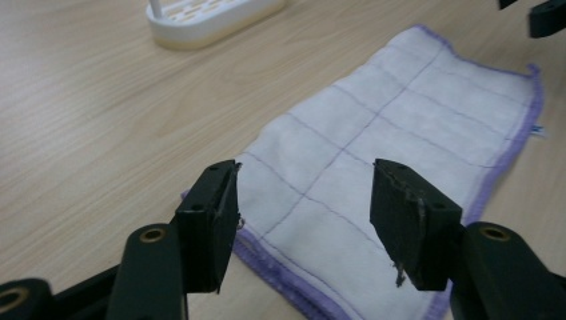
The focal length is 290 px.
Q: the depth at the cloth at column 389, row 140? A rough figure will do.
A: 21 cm
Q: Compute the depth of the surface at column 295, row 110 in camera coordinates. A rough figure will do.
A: 23 cm
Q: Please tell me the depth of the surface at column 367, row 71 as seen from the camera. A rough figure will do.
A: 26 cm
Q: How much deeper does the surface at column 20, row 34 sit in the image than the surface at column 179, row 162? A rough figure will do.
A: 9 cm
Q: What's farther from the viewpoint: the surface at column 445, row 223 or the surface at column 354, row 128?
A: the surface at column 354, row 128
